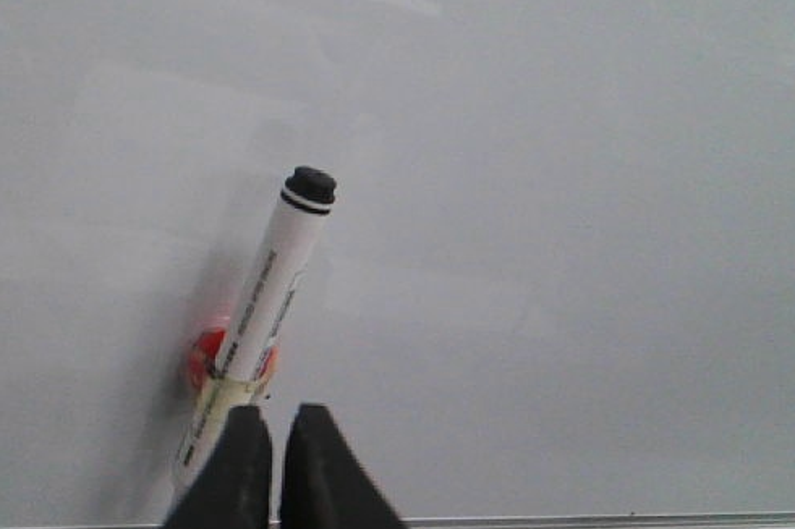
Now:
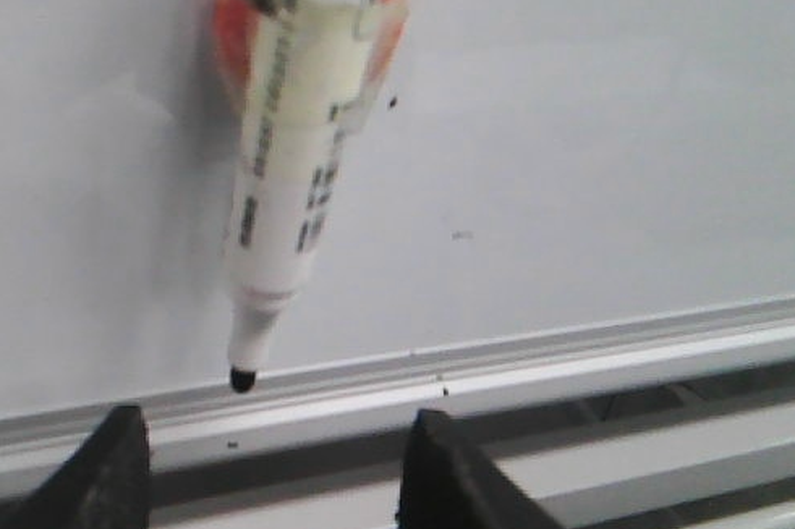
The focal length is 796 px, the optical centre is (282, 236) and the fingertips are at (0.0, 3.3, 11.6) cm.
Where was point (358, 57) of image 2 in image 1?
[247, 395]
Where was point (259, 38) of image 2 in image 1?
[206, 384]
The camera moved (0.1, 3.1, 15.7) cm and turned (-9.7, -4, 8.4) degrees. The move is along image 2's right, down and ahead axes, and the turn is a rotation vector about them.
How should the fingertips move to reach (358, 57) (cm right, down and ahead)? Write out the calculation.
In image 1: (247, 395)
Lens distortion: small
Corrected for the turn = (247, 395) rotated by (9.7, 4, -8.4) degrees = (316, 258)
Disparity in y = 258 - 57 = 201 px
Pixels from centre = 258 - 236 = 22 px
Depth = (focal length * move down - pixels from centre * move ahead) / disparity = (796 * 3.1 - 22 * 15.7) / 201 = (2467.6 - 345.4) / 201 = 2122.2 / 201 = 10.6 cm
Right of the camera = (x - centre x) * depth / focal length = (358 - 282) * 10.6 / 796 = 1.0 cm
Down from the camera = (y - centre y) * depth / focal length = (57 - 236) * 10.6 / 796 = -2.4 cm
Offset = (right, down, depth) - fingertips = (1.0, -2.4, 10.6) - (0.0, 3.3, 11.6) = (1.0, -5.7, -1.0) cm
Would closing now pinch that exact spot? no
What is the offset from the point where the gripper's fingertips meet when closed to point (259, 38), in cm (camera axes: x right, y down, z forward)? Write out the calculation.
In image 1: (206, 384)
Lens distortion: small
Corrected for the turn = (206, 384) rotated by (9.7, 4, -8.4) degrees = (275, 253)
Disparity in y = 253 - 38 = 215 px
Pixels from centre = 253 - 236 = 17 px
Depth = (focal length * move down - pixels from centre * move ahead) / disparity = (796 * 3.1 - 17 * 15.7) / 215 = (2467.6 - 266.9) / 215 = 2200.7 / 215 = 10.2 cm
Right of the camera = (x - centre x) * depth / focal length = (259 - 282) * 10.2 / 796 = -0.3 cm
Down from the camera = (y - centre y) * depth / focal length = (38 - 236) * 10.2 / 796 = -2.5 cm
Offset = (right, down, depth) - fingertips = (-0.3, -2.5, 10.2) - (0.0, 3.3, 11.6) = (-0.3, -5.8, -1.4) cm
Would closing now pinch that exact spot? no
